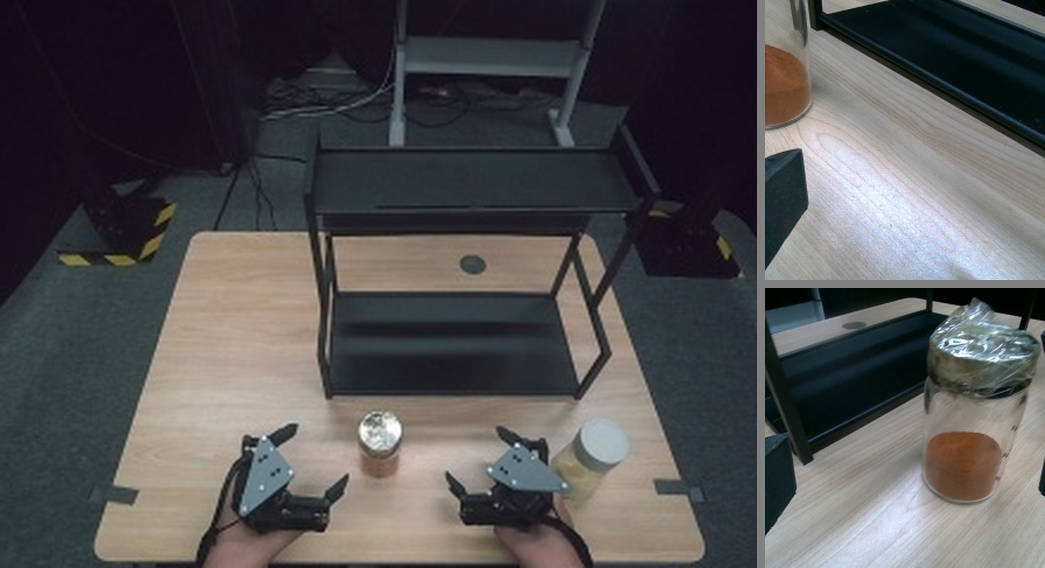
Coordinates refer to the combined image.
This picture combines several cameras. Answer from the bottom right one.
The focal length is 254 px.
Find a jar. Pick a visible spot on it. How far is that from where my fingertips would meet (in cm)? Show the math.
Where the fingertips would meet: at (912, 445), depth ≈ 11.4 cm
Jar: at (974, 405), depth ≈ 16.5 cm
Forward = object depth - fingertip depth = 16.5 - 11.4 = 5.1 cm
Right of the fingertips ≈ 4.5 cm
Down from the fingertips ≈ -2.3 cm
Distance = sqrt(forward^2 + right^2 + down^2) = sqrt(5.1^2 + 4.5^2 + (-2.3)^2) = 7.2 cm
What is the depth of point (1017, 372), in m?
0.152
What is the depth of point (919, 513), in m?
0.210
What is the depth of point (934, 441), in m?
0.197
